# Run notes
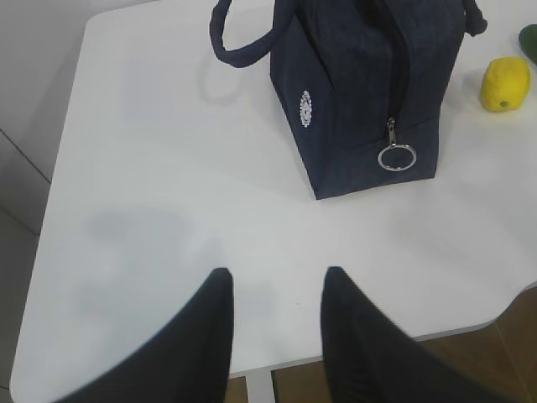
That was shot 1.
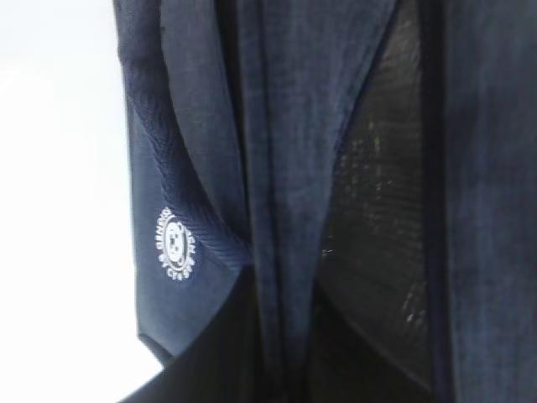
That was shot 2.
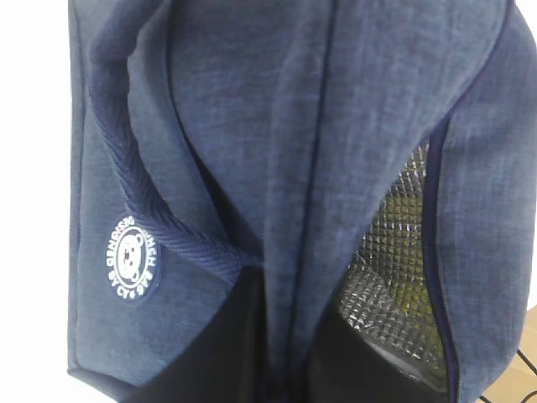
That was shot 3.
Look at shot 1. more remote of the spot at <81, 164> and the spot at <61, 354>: The spot at <81, 164>
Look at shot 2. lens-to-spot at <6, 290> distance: 319 millimetres
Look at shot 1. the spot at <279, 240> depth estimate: 413 millimetres
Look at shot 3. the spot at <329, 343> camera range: 80 millimetres
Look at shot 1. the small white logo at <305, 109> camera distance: 412 millimetres
